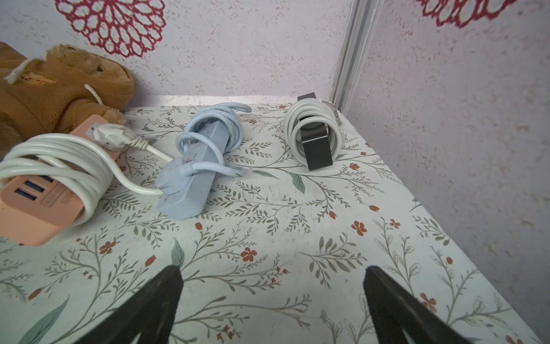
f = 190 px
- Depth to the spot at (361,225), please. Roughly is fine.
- 0.23m
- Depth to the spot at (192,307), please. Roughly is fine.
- 0.16m
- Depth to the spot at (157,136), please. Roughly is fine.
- 0.33m
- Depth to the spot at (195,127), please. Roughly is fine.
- 0.26m
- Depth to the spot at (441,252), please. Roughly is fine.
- 0.21m
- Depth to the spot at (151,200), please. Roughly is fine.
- 0.24m
